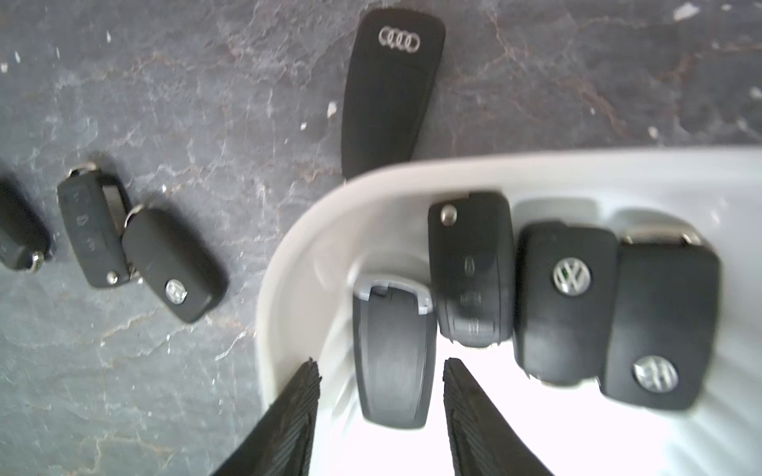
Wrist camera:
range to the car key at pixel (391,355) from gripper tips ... 1.1 in.
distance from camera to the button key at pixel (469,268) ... 4.2 in.
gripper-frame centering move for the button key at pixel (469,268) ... Right: 1.4 in / up: 1.0 in.
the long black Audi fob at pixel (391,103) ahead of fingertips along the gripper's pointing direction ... 2.0 in.
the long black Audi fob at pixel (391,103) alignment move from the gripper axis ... Right: 0.2 in / up: 3.2 in.
